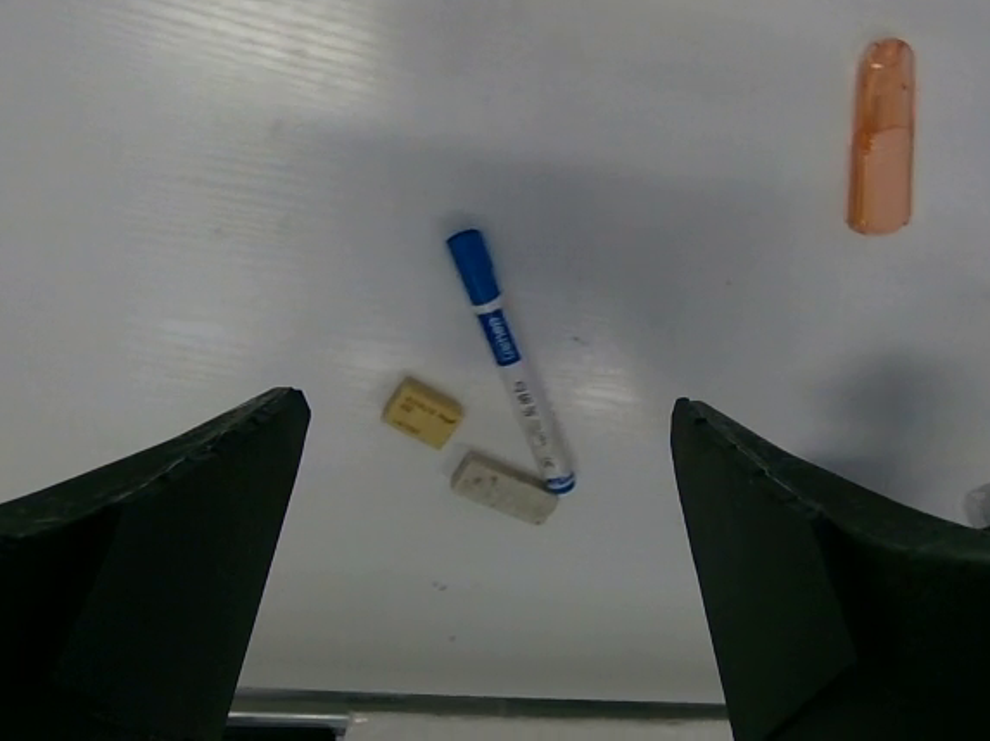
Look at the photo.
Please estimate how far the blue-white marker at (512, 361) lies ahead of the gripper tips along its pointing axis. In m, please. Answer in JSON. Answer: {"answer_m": 0.107}
